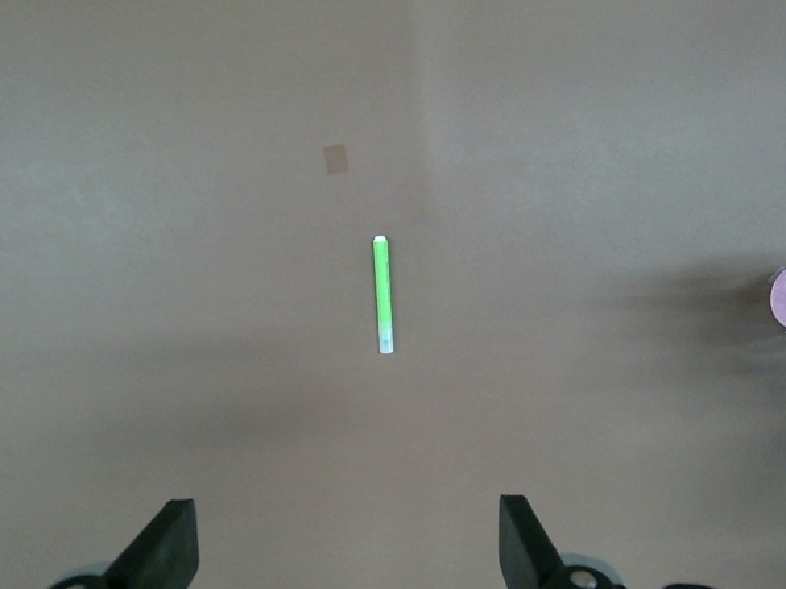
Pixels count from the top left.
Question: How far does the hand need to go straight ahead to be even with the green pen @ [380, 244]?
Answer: Estimated 41.8 centimeters.

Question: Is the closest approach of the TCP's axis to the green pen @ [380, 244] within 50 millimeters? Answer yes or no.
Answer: no

